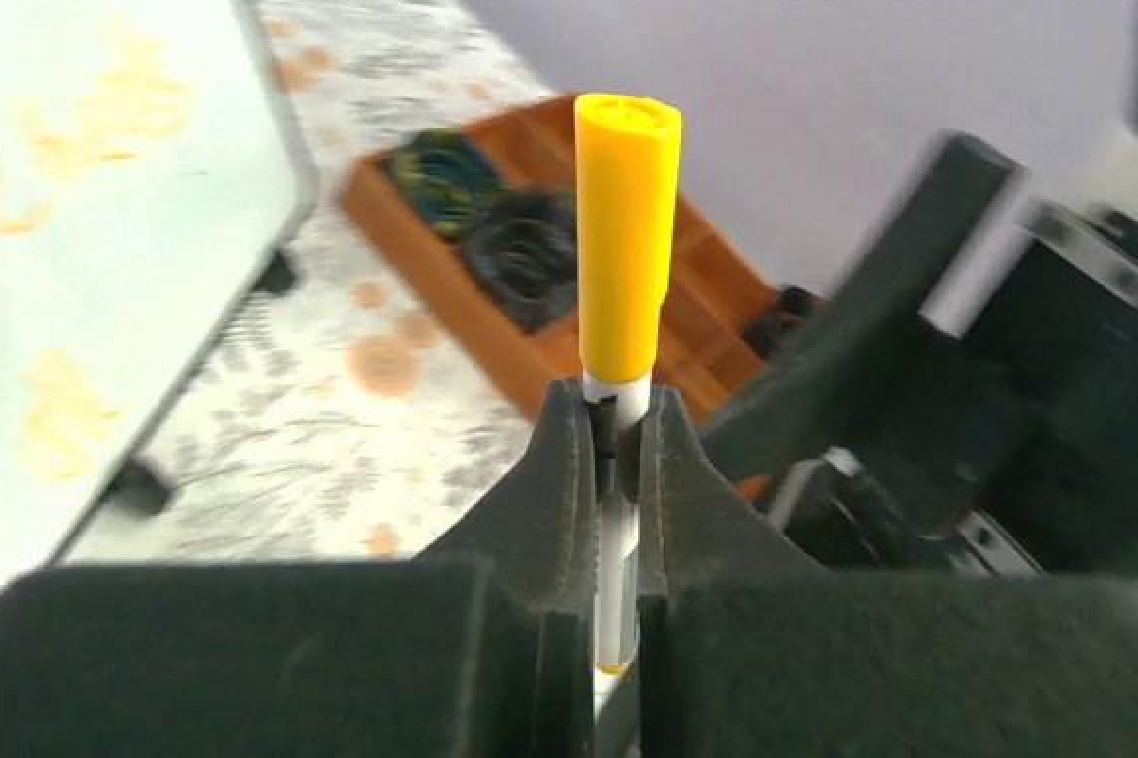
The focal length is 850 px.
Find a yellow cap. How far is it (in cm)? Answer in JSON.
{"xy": [625, 126], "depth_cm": 9.6}
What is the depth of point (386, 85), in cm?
70.8
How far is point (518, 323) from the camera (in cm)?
55.7
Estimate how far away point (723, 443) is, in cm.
20.8
